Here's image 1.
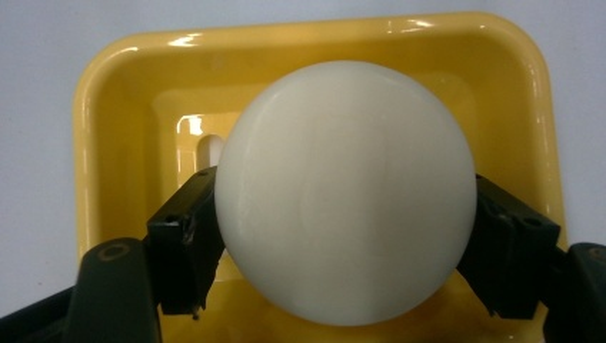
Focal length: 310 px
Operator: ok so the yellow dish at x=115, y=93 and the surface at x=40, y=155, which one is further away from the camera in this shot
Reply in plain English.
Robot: It's the surface at x=40, y=155.
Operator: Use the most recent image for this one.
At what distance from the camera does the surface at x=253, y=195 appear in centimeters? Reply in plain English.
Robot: It's about 6.2 centimeters away.
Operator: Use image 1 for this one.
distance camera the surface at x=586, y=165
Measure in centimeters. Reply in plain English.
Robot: About 11.9 centimeters from the camera.
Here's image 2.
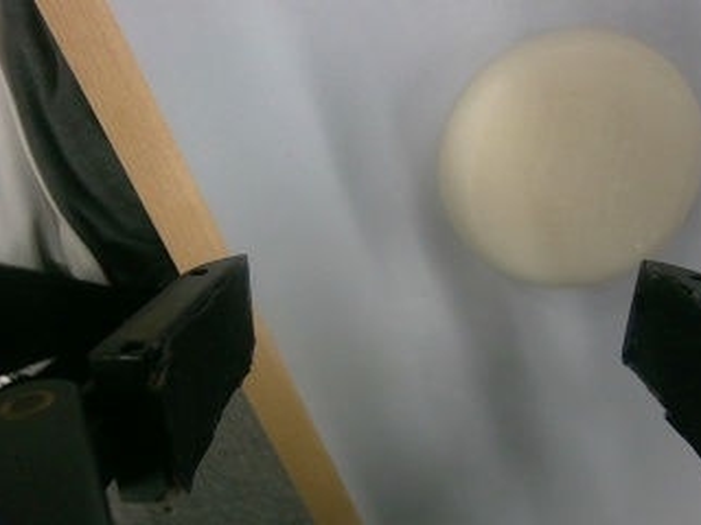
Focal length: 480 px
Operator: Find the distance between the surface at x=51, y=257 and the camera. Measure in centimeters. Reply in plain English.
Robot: Approximately 25.9 centimeters.
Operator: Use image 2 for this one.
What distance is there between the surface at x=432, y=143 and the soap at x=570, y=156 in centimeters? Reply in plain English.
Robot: Close to 5.0 centimeters.
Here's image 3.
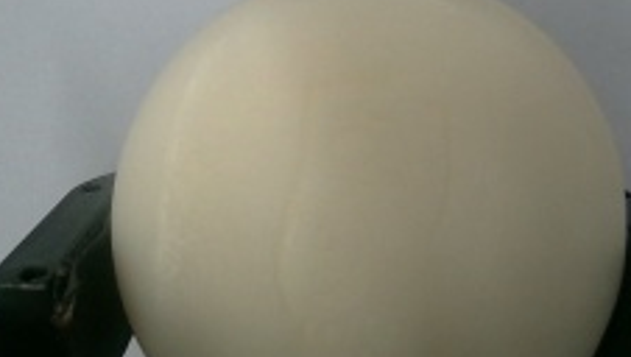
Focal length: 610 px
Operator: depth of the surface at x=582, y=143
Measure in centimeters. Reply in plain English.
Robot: 6.4 centimeters from the camera.
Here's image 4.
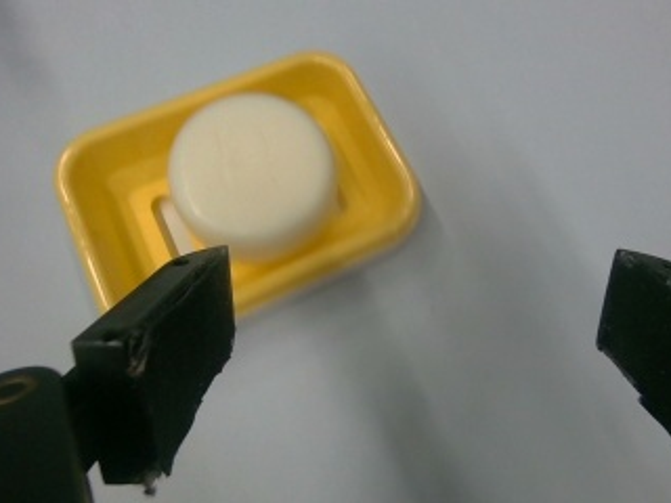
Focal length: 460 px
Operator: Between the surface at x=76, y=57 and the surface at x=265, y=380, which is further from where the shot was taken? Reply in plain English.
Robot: The surface at x=76, y=57 is more distant.
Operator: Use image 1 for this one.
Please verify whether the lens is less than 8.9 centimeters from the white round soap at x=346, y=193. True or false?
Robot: True
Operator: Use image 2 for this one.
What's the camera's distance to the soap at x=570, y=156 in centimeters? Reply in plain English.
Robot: The soap at x=570, y=156 sits about 11.0 centimeters away.
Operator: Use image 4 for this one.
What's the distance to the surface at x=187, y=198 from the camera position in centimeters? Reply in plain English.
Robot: It's about 17.1 centimeters away.
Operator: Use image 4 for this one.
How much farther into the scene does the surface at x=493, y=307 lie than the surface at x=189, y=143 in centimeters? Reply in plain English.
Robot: That's about 3.1 centimeters.
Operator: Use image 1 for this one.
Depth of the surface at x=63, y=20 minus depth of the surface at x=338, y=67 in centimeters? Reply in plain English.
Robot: Estimated 5.5 centimeters.
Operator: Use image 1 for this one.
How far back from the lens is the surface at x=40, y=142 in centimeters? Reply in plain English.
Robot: Close to 11.8 centimeters.
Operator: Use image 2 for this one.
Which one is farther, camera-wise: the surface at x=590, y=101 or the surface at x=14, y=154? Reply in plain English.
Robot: My answer is the surface at x=14, y=154.
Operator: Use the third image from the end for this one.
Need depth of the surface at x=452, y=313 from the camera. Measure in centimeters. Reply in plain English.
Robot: Maybe 16.7 centimeters.
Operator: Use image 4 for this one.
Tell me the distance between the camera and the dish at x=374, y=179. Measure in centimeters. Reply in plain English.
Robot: 20.2 centimeters from the camera.
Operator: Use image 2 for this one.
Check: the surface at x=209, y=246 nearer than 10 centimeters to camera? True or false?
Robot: False
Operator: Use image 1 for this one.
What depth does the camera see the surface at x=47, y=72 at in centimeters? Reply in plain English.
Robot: About 11.9 centimeters from the camera.
